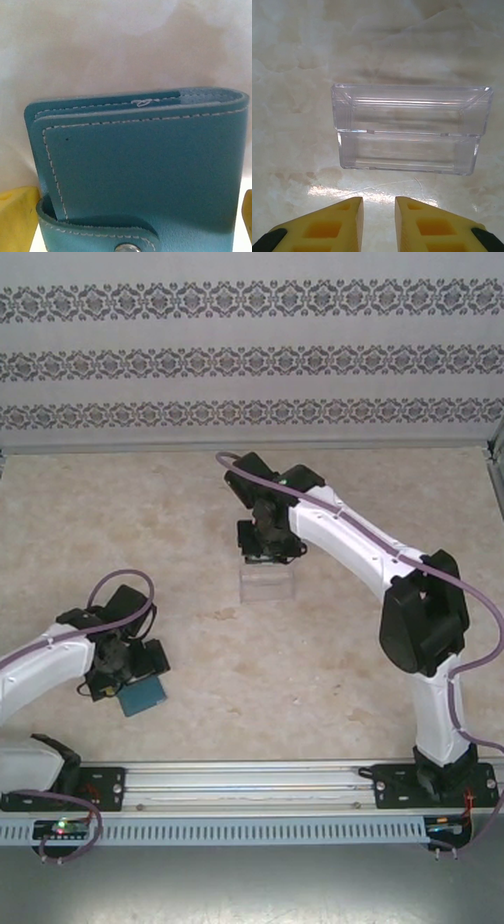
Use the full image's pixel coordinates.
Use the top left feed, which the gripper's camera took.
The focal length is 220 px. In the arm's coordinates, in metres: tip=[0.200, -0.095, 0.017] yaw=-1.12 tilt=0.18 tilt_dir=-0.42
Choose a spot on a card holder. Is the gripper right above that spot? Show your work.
Card holder: at (144, 173)
Spot straight below the gripper: (142, 199)
Error right in the picture ≈ -0.001 m
Error up in the picture ≈ 0.021 m
Picture right, in the arm's axes = (cos(yaw), sin(yaw)) = (cos(-1.12), sin(-1.12)) = (0.436, -0.900)
Picture up, in the arm's axes = (-sin(yaw), cos(yaw)) = (0.900, 0.436)
Move = error right × picture right + error up × picture up = -0.001 × (0.436, -0.900) + 0.021 × (0.900, 0.436) = (0.018, 0.010) m
Target = tip + move = (0.200, -0.095) + (0.018, 0.010) = (0.218, -0.085) m
Distance to move = √(0.018² + 0.010²) = 0.021 m
Lined up (within 0.02 m)? 0.021 ≥ 0.02, so no
